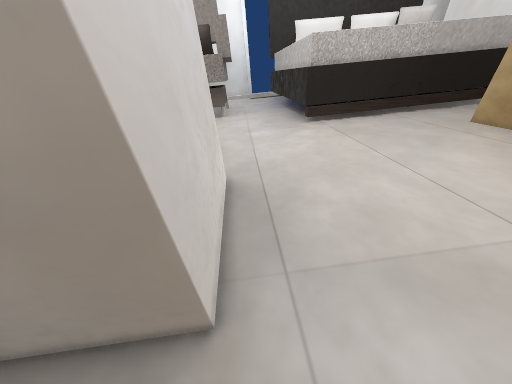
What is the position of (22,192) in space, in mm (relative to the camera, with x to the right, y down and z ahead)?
(-203, 0, 160)

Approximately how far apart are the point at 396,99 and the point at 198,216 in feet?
6.283

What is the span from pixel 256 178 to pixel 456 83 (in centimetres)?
195.6

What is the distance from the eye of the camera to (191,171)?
1.008 feet

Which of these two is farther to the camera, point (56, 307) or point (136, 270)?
point (56, 307)

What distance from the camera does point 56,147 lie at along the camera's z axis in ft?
0.472

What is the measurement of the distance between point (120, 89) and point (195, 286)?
0.799ft

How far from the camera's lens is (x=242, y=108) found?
248.8cm

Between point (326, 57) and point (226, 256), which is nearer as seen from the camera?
point (226, 256)

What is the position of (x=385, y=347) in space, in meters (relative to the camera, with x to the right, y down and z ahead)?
(0.203, 0.243, 0.289)

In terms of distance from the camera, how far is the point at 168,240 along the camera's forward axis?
207 mm

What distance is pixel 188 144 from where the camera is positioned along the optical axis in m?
0.309

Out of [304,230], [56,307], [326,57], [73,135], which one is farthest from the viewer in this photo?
[326,57]

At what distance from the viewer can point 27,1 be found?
102 mm

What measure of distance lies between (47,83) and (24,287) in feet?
0.843

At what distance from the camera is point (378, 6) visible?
7.899 feet

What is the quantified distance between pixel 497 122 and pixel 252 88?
10.534 feet

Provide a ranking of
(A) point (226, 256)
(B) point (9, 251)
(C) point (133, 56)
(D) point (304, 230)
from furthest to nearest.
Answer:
1. (D) point (304, 230)
2. (A) point (226, 256)
3. (B) point (9, 251)
4. (C) point (133, 56)

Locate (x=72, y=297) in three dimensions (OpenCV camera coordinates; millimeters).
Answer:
(-242, 139, 243)

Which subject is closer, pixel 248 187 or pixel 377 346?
pixel 377 346

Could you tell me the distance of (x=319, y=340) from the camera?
0.303 meters

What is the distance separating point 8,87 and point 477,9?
4.755 meters

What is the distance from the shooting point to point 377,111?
1.673 meters
